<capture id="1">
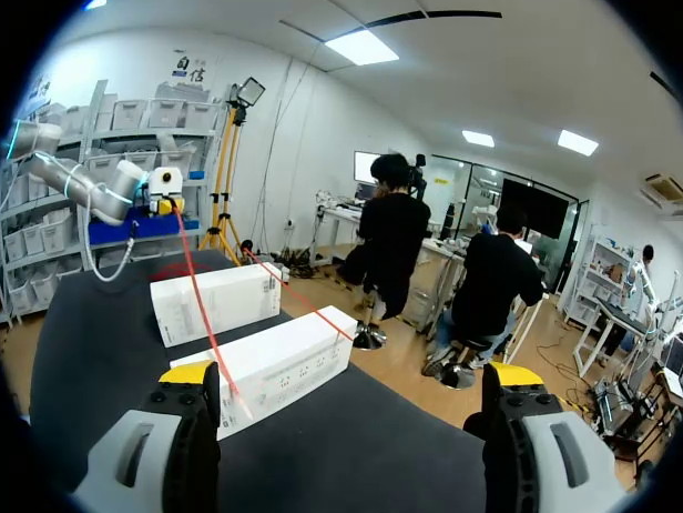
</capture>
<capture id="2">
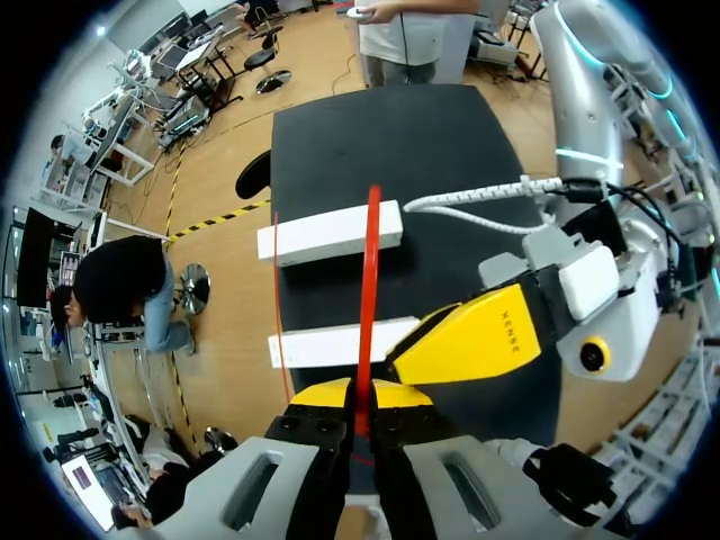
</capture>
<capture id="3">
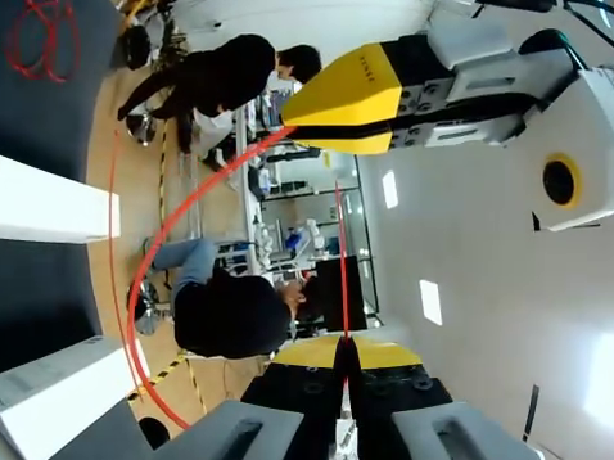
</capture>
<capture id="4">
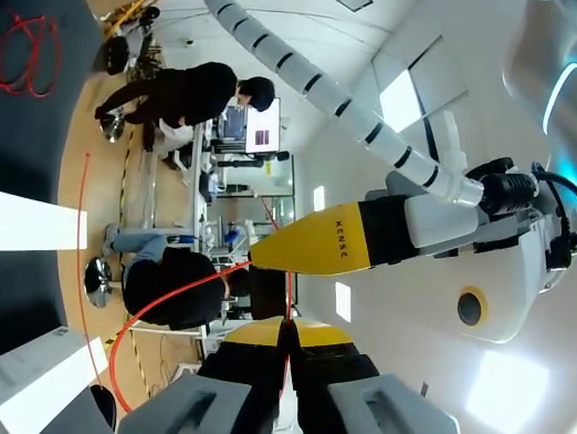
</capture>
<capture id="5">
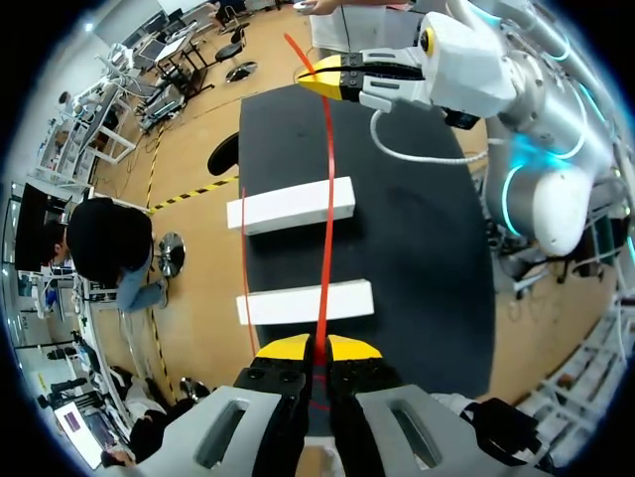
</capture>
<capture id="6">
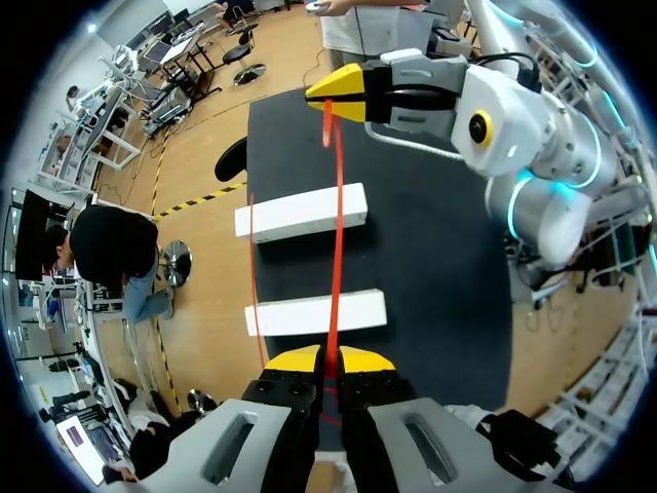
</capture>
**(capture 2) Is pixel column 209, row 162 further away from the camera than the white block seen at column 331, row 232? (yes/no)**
Yes

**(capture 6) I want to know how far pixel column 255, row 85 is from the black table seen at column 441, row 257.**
2.21 metres

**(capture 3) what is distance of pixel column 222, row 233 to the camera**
3.37 metres

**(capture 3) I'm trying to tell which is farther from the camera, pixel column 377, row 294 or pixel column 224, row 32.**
Pixel column 377, row 294

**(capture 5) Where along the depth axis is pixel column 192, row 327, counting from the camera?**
1.33 metres

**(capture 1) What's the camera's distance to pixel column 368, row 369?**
1.38 metres

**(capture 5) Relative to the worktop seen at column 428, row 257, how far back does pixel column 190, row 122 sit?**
1.08 metres

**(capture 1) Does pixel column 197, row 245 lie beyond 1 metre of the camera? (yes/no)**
Yes

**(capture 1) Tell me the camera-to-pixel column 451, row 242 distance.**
1.69 metres

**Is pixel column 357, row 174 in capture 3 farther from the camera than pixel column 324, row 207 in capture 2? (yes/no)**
Yes

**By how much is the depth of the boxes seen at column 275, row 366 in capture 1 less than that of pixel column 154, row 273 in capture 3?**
1.45 metres

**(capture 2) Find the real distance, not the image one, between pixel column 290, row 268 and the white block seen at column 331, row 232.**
0.17 metres

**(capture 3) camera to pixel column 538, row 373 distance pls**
1.26 metres

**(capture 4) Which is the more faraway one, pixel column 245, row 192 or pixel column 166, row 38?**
Pixel column 245, row 192

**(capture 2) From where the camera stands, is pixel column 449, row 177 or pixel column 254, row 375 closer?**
Pixel column 449, row 177

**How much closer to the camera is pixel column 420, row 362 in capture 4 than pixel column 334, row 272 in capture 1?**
1.17 metres

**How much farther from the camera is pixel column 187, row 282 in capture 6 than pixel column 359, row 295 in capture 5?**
1.00 metres

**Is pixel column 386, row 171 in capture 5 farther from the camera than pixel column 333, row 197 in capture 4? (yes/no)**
No

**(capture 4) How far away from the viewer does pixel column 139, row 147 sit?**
1.94 metres

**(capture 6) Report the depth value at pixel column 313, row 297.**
0.50 metres

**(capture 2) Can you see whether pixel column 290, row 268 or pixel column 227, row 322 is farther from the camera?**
Pixel column 227, row 322

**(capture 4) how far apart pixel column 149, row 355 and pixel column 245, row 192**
4.32 metres

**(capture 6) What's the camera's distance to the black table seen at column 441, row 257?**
0.49 metres

